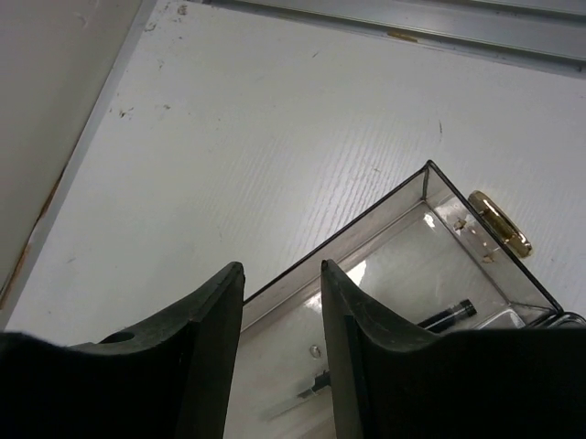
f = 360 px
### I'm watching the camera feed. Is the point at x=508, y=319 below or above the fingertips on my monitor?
Below.

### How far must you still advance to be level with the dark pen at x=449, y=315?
0.9 centimeters.

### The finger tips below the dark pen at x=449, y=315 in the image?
No.

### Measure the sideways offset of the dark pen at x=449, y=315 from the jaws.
9.3 centimeters to the right.

